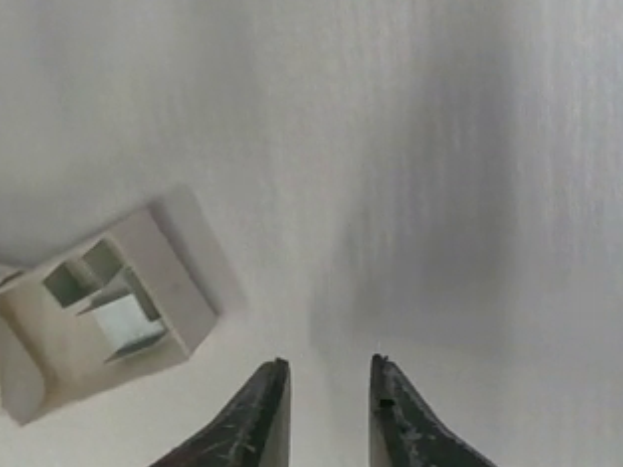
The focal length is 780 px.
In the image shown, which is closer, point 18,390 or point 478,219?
point 478,219

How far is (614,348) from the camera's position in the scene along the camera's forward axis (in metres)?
0.147

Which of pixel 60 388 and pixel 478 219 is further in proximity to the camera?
pixel 60 388

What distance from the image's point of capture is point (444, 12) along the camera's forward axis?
0.137 metres

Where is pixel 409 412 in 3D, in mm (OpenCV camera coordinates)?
(14, 26, 111)

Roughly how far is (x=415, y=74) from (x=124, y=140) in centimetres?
6.1

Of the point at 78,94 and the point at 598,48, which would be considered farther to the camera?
the point at 78,94

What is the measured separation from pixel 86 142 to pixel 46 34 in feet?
0.073

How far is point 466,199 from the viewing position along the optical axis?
14.6 cm

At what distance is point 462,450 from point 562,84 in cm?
7.0

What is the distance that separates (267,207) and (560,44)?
0.063m

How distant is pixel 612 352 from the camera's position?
0.484ft

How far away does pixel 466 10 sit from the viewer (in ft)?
0.446

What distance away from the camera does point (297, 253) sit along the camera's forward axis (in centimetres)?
16.0

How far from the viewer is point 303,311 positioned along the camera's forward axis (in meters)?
0.164

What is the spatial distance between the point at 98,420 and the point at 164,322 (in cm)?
4.0

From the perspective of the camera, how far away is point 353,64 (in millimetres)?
145

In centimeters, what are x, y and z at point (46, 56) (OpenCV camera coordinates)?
(-5.3, -3.6, 16.2)

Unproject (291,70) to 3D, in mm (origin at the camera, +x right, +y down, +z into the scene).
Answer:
(-4, -30, 148)

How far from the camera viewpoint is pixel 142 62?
0.513 feet
